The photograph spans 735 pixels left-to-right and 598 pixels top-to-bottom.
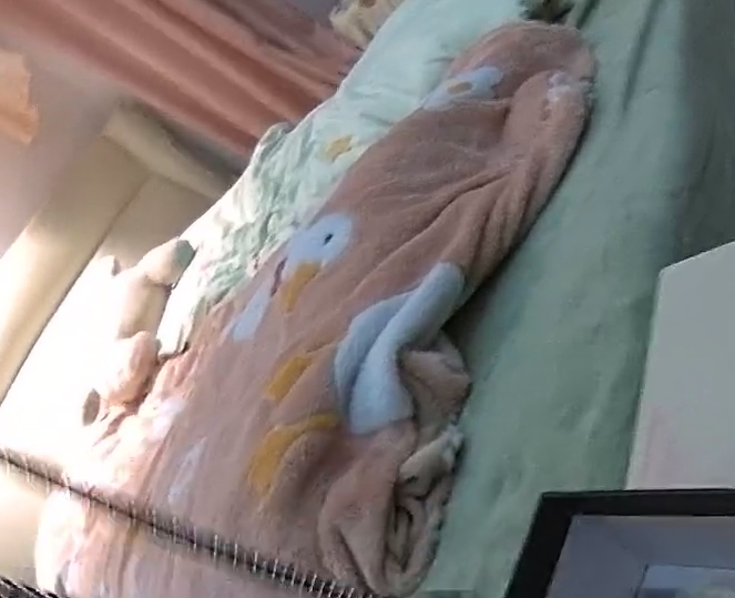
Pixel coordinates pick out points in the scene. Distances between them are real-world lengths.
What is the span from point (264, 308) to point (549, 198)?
0.856 feet

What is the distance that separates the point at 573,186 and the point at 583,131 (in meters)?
0.07

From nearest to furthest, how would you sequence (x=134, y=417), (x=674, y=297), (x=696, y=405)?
(x=696, y=405) < (x=674, y=297) < (x=134, y=417)

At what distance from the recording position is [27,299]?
2.05 m

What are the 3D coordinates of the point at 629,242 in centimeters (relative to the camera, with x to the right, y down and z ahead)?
(14.7, -3.5, 37.0)

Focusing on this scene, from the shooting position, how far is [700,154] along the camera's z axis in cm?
42.8

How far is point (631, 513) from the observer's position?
17.3 cm

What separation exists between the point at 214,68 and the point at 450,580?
2.07 m

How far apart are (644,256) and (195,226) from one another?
1.42 metres

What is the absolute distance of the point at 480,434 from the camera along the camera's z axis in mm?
363

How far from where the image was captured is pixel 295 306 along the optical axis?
1.756 ft

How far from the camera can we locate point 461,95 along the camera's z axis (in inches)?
24.00

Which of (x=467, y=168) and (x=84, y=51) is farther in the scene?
(x=84, y=51)

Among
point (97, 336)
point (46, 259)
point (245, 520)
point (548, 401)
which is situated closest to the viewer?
point (548, 401)

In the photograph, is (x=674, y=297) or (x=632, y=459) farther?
(x=674, y=297)

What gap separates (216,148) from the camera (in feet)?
7.98

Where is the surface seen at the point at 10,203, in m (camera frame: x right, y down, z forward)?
(-1.265, -0.383, 2.159)

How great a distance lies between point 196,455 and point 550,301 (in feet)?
1.06

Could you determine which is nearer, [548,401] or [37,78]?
[548,401]

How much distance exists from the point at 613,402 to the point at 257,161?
121.5cm

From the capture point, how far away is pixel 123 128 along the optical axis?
2.40 metres

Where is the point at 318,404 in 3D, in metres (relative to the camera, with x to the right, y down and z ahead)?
(-0.029, 0.060, 0.395)

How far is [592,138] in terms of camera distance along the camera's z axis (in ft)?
1.63
